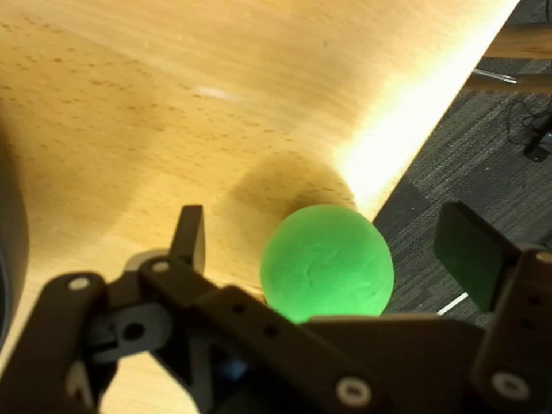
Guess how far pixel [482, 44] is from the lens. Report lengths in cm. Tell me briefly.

About 19.9 cm.

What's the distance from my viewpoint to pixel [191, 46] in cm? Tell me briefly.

I'd say 18.8 cm.

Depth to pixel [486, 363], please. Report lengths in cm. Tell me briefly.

7.4 cm, roughly.

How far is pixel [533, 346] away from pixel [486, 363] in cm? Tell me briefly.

Somewhere around 1.2 cm.

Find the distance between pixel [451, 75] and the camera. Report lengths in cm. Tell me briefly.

It's about 20.3 cm away.

